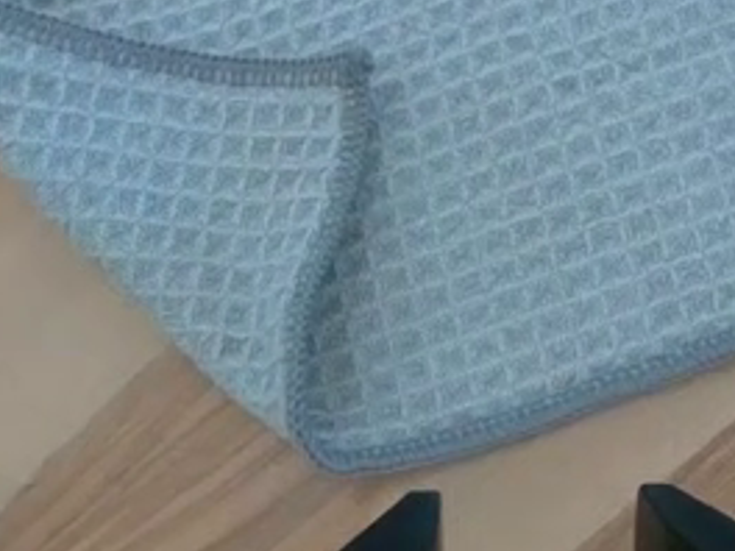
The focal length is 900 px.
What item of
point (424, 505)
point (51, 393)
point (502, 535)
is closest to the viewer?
point (424, 505)

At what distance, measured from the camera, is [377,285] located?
199mm

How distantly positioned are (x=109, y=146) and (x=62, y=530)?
0.085 metres

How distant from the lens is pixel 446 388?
189 mm

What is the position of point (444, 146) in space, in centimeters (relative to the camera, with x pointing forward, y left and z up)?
(20.5, -1.8, 2.9)

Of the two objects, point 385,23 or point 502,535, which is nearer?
point 502,535

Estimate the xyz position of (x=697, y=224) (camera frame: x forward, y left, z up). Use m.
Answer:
(0.189, -0.071, 0.011)

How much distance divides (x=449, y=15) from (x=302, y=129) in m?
0.043

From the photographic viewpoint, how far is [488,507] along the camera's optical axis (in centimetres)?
18.3

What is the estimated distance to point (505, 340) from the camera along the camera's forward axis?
19.0 centimetres

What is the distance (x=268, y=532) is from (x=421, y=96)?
103 millimetres

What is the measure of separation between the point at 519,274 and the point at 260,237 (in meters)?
0.058

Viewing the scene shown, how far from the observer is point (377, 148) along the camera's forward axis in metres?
0.208

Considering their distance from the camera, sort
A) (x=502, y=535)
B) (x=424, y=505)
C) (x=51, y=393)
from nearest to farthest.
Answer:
(x=424, y=505), (x=502, y=535), (x=51, y=393)

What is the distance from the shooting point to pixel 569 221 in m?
0.194

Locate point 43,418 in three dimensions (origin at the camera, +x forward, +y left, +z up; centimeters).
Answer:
(20.8, 7.2, -3.3)

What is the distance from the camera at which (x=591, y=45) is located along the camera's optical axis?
0.669 ft

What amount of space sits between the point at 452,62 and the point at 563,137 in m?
0.031

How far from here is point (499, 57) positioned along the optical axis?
20.8 cm

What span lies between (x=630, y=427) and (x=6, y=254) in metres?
0.148

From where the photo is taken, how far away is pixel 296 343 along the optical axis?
19.0cm

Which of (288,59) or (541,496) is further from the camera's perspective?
(288,59)

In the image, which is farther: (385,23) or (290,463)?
(385,23)
